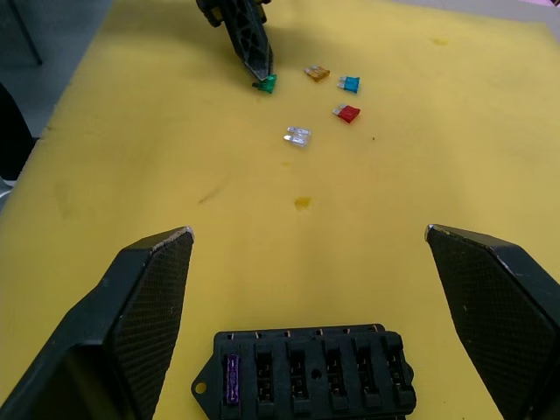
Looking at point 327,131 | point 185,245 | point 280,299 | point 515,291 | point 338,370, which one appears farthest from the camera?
point 327,131

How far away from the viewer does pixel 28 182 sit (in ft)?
0.74

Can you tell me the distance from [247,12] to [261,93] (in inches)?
2.67

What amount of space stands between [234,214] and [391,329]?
0.12 meters

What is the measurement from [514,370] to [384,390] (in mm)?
103

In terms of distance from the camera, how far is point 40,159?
235mm

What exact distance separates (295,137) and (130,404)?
0.24 m

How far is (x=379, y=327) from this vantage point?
18.5 centimetres

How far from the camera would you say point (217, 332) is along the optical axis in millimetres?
182

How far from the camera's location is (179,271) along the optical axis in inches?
3.62

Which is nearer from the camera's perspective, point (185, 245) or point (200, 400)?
point (185, 245)

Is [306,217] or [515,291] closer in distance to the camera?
[515,291]

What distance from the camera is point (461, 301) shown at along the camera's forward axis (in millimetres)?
86

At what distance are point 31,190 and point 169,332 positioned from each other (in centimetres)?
19.8

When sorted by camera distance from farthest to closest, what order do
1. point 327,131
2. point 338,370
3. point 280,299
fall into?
point 327,131 > point 280,299 > point 338,370

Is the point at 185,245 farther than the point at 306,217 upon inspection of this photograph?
No

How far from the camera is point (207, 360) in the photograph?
18.2 cm

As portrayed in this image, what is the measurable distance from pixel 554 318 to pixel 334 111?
26.5 centimetres

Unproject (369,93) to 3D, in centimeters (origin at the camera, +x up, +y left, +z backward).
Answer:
(11.2, -8.7, -32.5)

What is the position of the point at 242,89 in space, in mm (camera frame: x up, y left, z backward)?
(105, 31, -298)

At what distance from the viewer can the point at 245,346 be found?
163 mm

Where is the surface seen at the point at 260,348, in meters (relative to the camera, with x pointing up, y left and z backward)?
(-0.065, 0.008, -0.162)

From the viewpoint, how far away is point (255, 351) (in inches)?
6.34
